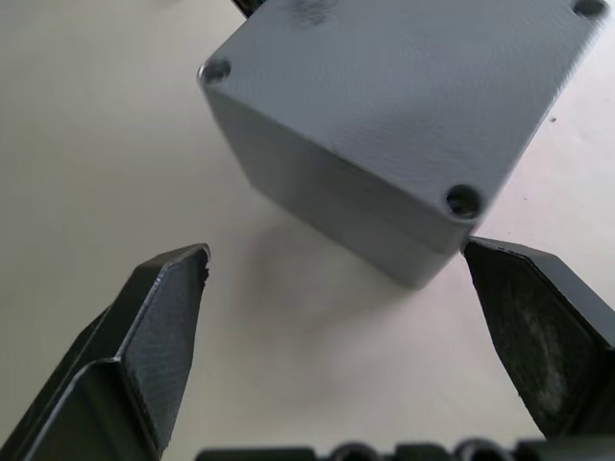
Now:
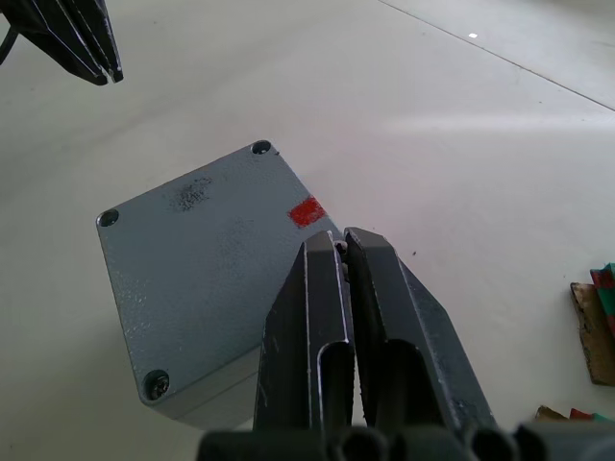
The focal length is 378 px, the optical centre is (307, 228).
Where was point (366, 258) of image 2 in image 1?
on the gripper
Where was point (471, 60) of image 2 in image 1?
out of view
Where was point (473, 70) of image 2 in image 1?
out of view
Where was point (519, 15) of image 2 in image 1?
out of view
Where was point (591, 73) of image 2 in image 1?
out of view
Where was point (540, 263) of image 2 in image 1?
out of view
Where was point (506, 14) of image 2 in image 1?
out of view
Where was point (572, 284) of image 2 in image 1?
out of view
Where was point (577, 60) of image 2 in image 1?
out of view
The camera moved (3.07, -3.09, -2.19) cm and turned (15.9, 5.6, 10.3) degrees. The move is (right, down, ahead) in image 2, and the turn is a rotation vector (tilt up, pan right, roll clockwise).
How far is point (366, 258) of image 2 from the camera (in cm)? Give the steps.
Same point in image 1: it moves with the camera, so can't triangulate
Depth by eye ≈ 7.9 cm
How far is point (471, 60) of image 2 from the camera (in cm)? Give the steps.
Same point in image 1: out of view, so can't triangulate
Depth by eye ≈ 25.1 cm
